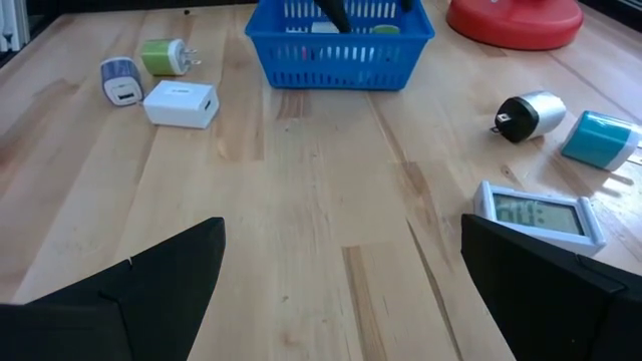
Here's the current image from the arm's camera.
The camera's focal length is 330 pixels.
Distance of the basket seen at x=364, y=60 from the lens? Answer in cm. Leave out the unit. 27.6
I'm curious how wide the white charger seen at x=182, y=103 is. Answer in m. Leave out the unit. 0.037
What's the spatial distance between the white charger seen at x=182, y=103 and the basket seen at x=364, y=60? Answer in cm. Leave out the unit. 15.4
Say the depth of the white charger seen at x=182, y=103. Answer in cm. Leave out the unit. 25.7
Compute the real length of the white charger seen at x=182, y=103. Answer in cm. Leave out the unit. 5.6
